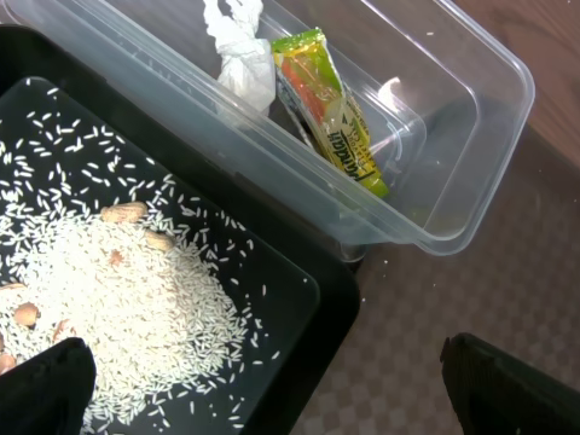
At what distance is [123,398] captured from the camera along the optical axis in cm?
22.7

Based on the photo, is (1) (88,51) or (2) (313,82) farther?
(2) (313,82)

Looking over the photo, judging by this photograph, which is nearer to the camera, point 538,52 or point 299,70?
point 299,70

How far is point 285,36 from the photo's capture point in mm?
301

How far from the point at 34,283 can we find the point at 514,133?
0.950 feet

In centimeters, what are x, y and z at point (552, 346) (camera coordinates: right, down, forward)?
(22.2, 10.9, 34.4)

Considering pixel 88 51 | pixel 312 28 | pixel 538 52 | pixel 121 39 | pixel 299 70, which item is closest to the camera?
pixel 121 39

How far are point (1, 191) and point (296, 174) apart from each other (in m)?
0.177

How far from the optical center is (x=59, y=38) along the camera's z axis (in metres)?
0.210

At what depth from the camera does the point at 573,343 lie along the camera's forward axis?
35.2cm

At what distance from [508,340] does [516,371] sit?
301 millimetres

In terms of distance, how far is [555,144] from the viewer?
38.6 centimetres

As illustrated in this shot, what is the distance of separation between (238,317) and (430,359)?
0.151 metres

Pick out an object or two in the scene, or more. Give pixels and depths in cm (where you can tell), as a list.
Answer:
- black bin [335,301]: 27.1 cm
- yellow-green snack wrapper [329,109]: 28.0 cm
- clear plastic tub [456,144]
- crumpled white tissue [237,54]: 25.2 cm

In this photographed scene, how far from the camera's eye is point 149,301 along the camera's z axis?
240 millimetres

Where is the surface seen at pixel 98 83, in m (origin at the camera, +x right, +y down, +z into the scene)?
(-0.114, -0.080, 0.226)

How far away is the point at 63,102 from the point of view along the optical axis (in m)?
0.243

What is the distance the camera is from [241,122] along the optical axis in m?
0.187
